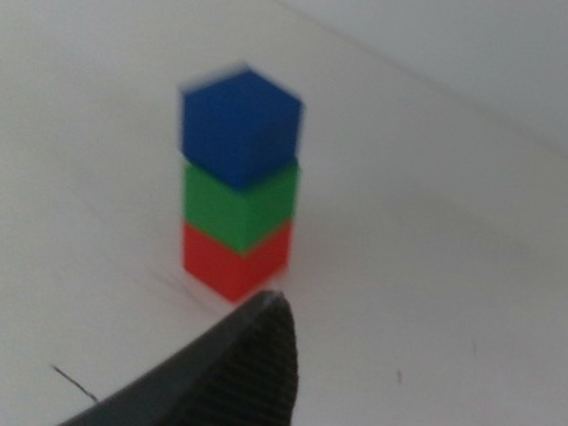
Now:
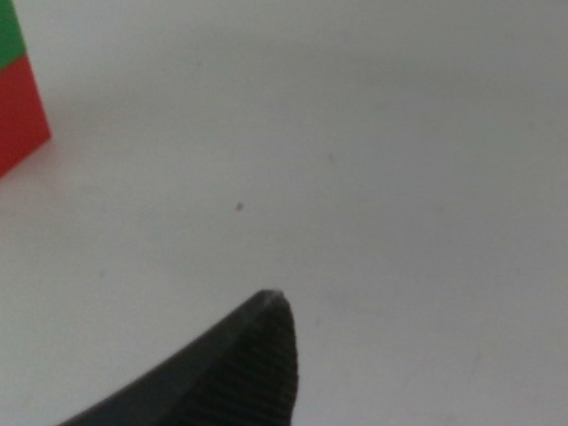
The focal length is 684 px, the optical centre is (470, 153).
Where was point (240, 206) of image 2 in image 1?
[392, 371]
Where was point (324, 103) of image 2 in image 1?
[478, 283]
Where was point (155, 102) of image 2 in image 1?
[355, 243]
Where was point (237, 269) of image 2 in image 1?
out of view
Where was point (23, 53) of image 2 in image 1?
[283, 209]
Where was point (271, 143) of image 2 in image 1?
[429, 313]
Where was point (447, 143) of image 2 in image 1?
[564, 358]
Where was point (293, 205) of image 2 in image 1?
[430, 383]
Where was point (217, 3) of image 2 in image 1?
[422, 147]
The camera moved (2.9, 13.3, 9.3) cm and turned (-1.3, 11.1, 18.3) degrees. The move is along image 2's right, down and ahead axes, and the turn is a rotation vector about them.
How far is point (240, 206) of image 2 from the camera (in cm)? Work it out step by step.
In image 1: (392, 371)
Lens distortion: small
Corrected for the turn = (392, 371) rotated by (1.3, -11.1, -18.3) degrees = (330, 396)
Shift in y = 396 - 206 = 190 px
Pixels from centre = 396 - 153 = 243 px
Depth = (focal length * move down - pixels from centre * move ahead) / shift = (684 * 13.3 - 243 * 9.3) / 190 = (9097.2 - 2259.9) / 190 = 6837.3 / 190 = 36.0 cm
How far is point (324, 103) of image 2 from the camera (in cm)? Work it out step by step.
In image 1: (478, 283)
Lens distortion: small
Corrected for the turn = (478, 283) rotated by (1.3, -11.1, -18.3) degrees = (385, 280)
Shift in y = 280 - 103 = 177 px
Pixels from centre = 280 - 153 = 127 px
Depth = (focal length * move down - pixels from centre * move ahead) / shift = (684 * 13.3 - 127 * 9.3) / 177 = (9097.2 - 1181.1) / 177 = 7916.1 / 177 = 44.7 cm
